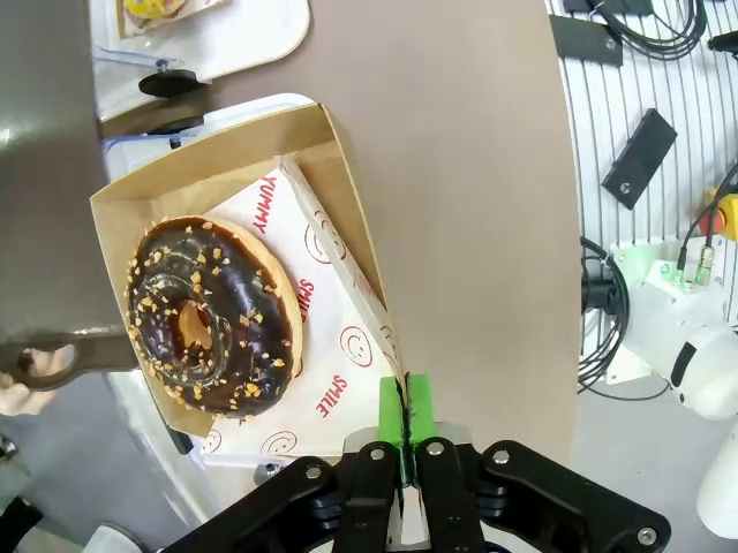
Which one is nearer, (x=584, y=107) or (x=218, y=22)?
(x=218, y=22)

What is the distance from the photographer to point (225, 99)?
0.377 m

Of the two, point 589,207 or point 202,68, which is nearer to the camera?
point 202,68

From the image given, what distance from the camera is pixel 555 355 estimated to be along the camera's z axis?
0.494 m

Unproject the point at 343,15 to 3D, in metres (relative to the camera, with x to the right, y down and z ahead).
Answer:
(-0.017, -0.268, 0.356)

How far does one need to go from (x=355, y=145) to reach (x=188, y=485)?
0.525 meters

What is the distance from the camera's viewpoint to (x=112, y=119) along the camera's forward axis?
14.66 inches

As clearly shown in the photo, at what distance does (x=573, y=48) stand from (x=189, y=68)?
0.514 metres

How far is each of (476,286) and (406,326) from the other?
0.301 feet

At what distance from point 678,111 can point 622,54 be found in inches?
6.30

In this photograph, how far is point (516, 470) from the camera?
0.091 metres

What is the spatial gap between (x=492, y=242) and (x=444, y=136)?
4.99 inches

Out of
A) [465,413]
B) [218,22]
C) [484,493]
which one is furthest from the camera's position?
[465,413]

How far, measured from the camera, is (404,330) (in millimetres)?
471

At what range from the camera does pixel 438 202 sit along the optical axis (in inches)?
16.74

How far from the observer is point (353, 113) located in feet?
1.283

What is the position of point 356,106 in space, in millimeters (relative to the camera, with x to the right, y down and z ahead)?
(-3, -177, 389)

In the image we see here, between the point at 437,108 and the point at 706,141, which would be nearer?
the point at 437,108

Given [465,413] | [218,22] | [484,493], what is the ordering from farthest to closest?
[465,413]
[218,22]
[484,493]

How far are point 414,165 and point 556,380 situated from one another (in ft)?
1.110

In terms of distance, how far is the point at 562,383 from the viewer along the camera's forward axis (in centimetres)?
51.0

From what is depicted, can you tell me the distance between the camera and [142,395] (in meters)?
0.482

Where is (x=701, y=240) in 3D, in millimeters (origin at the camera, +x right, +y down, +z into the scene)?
(628, -83, 585)
